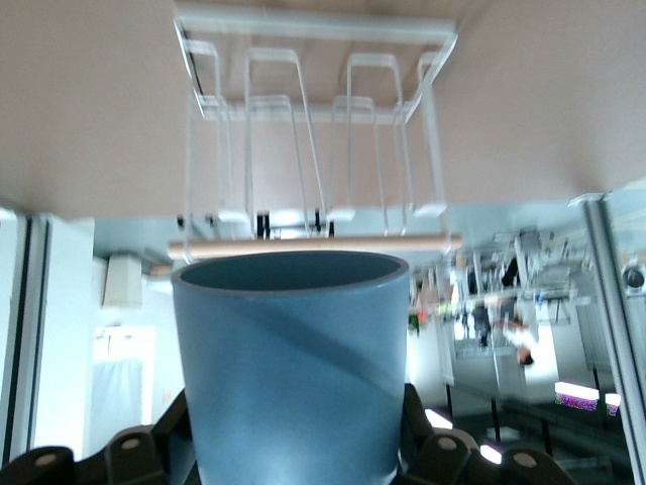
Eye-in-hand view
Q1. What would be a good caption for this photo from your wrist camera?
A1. A blue cup sits between black gripper fingers, with a white wire rack behind it and a room seen upside down.

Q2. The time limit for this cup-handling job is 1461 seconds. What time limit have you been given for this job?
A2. 1461 seconds

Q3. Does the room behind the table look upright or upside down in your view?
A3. Upside down

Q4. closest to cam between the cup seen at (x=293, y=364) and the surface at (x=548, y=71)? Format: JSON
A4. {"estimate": "cup seen at (x=293, y=364)"}

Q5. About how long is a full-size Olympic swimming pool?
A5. 50 metres

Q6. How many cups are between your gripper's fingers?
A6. There is one cup between the fingers.

